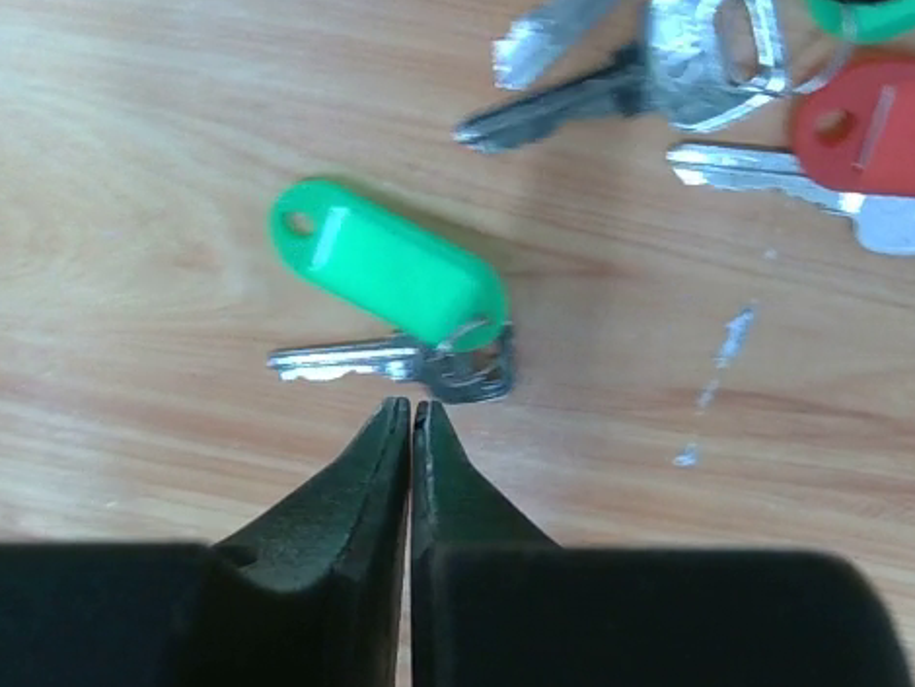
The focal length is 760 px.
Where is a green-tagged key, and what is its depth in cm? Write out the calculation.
Location: (361, 252)
Edge pixels: (274, 206), (501, 326)
Span in the image = √((501 - 274)² + (326 - 206)²) = 257 px
True span ≈ 4.9 cm
Depth = focal length · true span / span in the image = 760 · 4.9 / 257 = 14.5 cm
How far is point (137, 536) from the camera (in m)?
0.20
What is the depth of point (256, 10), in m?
0.12
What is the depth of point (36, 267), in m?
0.16
